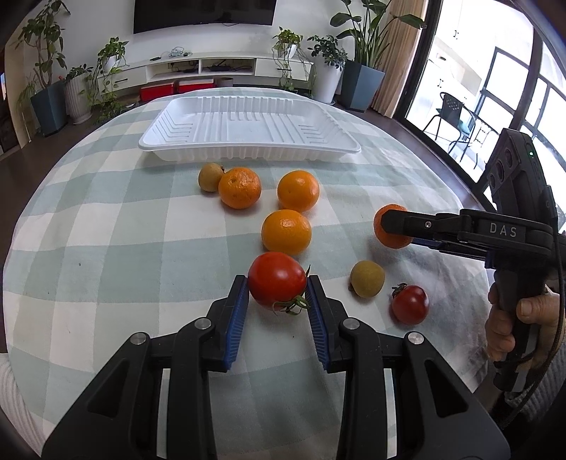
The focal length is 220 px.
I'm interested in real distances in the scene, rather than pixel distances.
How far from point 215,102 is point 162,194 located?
25.9 centimetres

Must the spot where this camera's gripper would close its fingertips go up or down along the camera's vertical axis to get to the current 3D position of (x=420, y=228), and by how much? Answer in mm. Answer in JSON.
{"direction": "up", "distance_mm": 34}

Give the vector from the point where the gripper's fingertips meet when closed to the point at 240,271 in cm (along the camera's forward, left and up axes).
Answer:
(4.1, 2.8, 0.0)

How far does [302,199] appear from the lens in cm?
20.6

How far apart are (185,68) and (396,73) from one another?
7.904 feet

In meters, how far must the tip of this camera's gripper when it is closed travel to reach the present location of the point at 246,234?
0.08

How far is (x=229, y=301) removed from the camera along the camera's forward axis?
99 mm

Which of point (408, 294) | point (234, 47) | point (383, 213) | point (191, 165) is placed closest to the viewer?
point (408, 294)

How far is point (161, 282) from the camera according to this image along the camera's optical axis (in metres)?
0.15

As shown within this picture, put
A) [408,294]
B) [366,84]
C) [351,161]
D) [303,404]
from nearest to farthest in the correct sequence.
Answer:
[303,404] < [408,294] < [351,161] < [366,84]

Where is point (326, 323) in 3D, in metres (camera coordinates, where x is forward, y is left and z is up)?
(0.081, -0.020, -0.039)

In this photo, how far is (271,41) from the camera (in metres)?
1.68

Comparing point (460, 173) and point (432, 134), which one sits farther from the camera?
point (432, 134)

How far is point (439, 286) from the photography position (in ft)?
0.59

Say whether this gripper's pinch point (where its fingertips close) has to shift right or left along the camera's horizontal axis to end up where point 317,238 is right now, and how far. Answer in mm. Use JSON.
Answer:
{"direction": "right", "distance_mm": 40}

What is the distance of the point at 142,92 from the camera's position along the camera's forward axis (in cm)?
161.0

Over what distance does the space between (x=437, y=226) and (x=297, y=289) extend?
4.19 inches

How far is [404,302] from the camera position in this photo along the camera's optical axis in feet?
0.49

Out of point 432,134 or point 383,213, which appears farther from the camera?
point 432,134

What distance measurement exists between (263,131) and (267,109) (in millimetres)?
99

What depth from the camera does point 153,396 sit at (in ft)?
0.17

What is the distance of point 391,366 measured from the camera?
0.06m

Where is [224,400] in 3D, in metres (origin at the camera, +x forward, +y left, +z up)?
(0.104, 0.033, -0.110)

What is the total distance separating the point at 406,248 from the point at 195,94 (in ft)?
1.84

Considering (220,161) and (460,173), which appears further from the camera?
(460,173)

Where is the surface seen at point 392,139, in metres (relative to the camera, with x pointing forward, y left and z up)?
(0.443, -0.281, 0.212)

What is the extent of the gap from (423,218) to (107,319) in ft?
0.82
